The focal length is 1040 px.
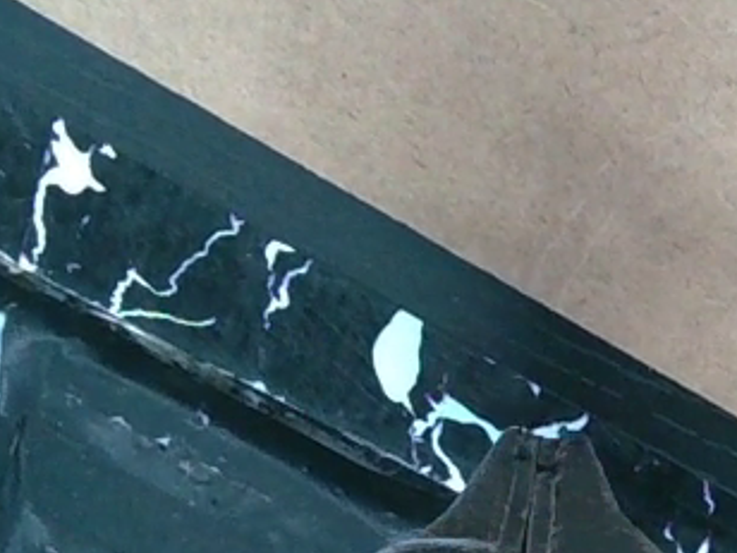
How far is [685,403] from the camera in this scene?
15.9 centimetres

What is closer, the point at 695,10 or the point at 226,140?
the point at 695,10

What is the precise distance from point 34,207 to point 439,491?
0.282 feet

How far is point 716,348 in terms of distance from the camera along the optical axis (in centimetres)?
15.1

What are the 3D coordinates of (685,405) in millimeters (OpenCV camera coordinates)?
(51, 21, 160)

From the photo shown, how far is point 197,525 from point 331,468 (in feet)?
0.111

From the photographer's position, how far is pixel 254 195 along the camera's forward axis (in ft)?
0.572

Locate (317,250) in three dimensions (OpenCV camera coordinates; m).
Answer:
(-0.007, -0.004, 0.174)

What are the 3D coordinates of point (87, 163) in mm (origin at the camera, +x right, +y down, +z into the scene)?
(-45, -18, 189)

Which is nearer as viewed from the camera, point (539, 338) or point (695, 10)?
point (695, 10)

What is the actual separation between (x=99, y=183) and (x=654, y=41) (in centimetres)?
9.9

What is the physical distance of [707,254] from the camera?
0.478 feet

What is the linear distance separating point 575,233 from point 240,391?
73 millimetres

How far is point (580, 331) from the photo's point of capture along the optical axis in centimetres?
16.1

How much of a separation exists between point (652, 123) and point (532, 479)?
0.172 feet

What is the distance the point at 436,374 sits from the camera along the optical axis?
0.179m

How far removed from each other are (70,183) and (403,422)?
6.9 centimetres

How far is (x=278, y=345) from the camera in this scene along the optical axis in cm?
18.8

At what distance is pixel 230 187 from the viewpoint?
17.6cm

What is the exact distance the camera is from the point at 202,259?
0.187 metres
